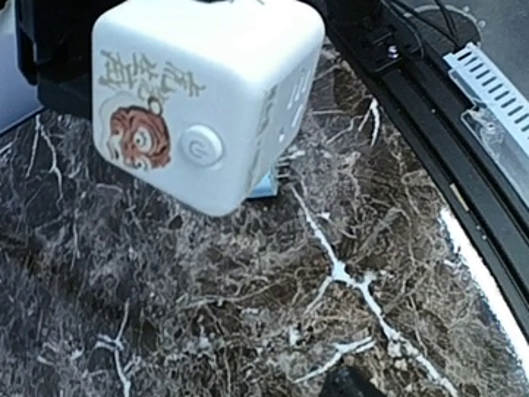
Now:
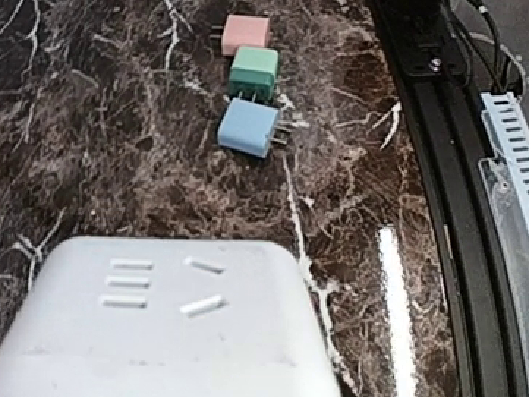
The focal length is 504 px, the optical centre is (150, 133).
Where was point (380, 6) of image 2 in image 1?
[330, 23]
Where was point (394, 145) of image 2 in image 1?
[383, 137]
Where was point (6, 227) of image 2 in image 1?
[85, 333]
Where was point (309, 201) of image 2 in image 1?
[326, 215]
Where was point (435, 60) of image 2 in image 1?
[392, 48]
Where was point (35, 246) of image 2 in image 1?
[114, 339]
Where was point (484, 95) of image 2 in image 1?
[446, 57]
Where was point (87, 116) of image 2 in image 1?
[121, 218]
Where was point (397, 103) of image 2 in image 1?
[373, 100]
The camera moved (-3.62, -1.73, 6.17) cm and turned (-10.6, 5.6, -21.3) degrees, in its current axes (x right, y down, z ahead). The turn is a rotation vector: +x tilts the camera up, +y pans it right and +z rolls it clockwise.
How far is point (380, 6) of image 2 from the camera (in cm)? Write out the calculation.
Match in image 1: (330, 23)
Lens distortion: too large to triangulate
Depth ≈ 49.0 cm
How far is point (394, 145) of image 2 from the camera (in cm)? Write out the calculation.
Match in image 1: (383, 137)
Lens distortion: too large to triangulate
Depth ≈ 40.8 cm
